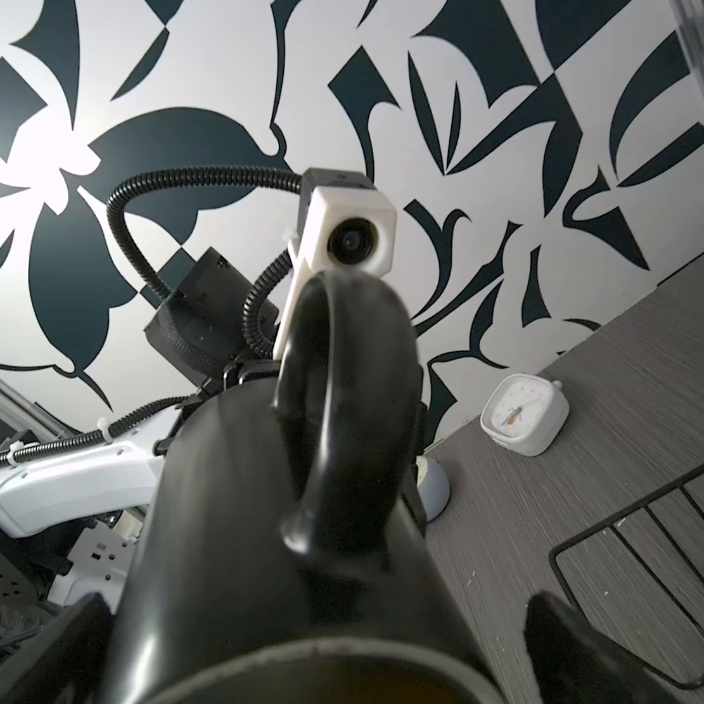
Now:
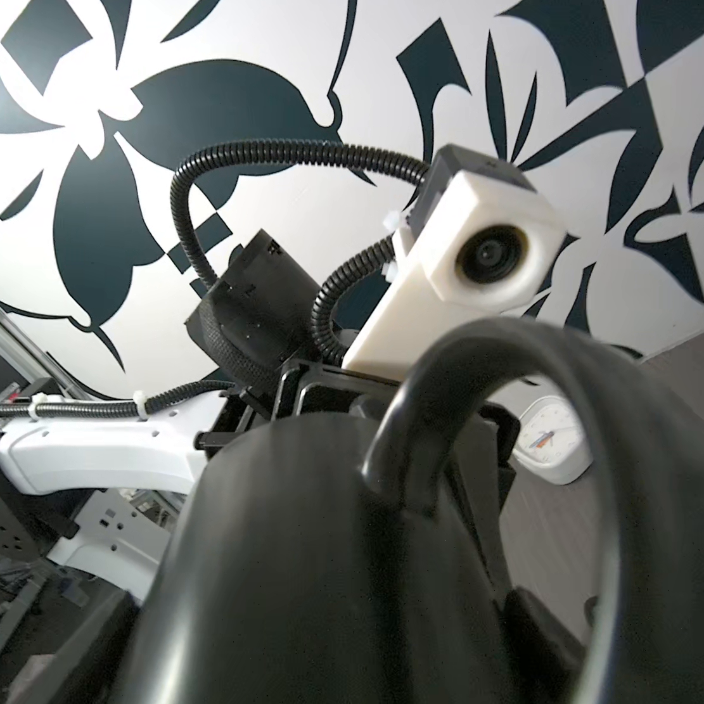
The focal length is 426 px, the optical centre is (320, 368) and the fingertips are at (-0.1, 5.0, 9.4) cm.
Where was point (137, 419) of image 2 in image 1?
[104, 444]
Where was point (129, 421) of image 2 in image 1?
[97, 447]
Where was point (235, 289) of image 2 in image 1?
[189, 297]
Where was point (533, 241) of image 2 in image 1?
[378, 226]
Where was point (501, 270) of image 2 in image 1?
[363, 252]
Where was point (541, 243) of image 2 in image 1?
[384, 226]
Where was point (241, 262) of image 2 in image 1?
[193, 274]
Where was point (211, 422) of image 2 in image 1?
[168, 430]
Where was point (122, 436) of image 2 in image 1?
[91, 461]
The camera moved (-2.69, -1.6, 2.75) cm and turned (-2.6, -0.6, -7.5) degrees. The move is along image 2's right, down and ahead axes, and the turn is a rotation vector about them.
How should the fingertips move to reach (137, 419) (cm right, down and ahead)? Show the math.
In image 1: (104, 444)
Lens distortion: small, but non-square pixels can throw off triangulation
Estimated depth ≈ 30.4 cm
Right of the camera ≈ -13.0 cm
Down from the camera ≈ 3.4 cm
Offset = (right, down, depth) - fingertips = (-13.0, 3.4, 30.4) - (-0.1, 5.0, 9.4) = (-12.9, -1.6, 21.0) cm
Between the fingers? no
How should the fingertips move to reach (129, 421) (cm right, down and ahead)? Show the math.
In image 1: (97, 447)
Lens distortion: small, but non-square pixels can throw off triangulation
Estimated depth ≈ 30.6 cm
Right of the camera ≈ -13.6 cm
Down from the camera ≈ 3.5 cm
Offset = (right, down, depth) - fingertips = (-13.6, 3.5, 30.6) - (-0.1, 5.0, 9.4) = (-13.5, -1.5, 21.2) cm
Between the fingers? no
